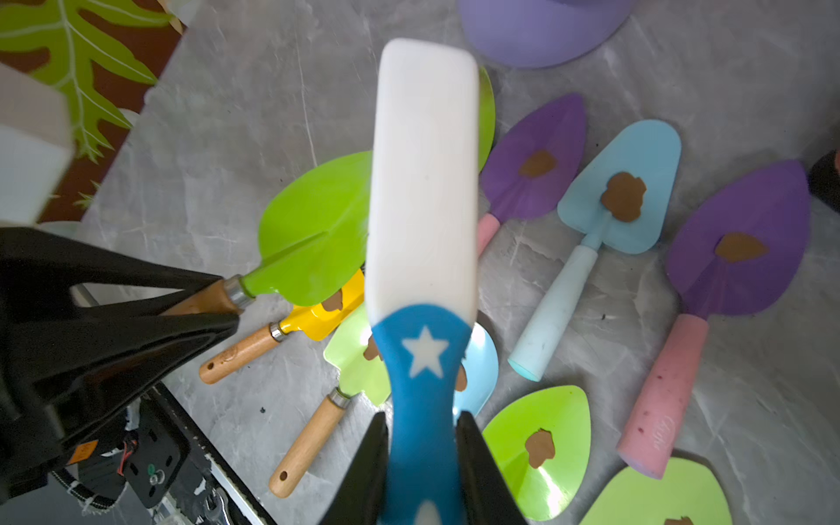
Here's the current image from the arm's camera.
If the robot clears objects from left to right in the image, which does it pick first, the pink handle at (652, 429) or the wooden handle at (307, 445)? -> The wooden handle.
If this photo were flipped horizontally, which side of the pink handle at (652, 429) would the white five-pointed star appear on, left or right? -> Right.
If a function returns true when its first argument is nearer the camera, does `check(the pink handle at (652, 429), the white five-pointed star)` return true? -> No.
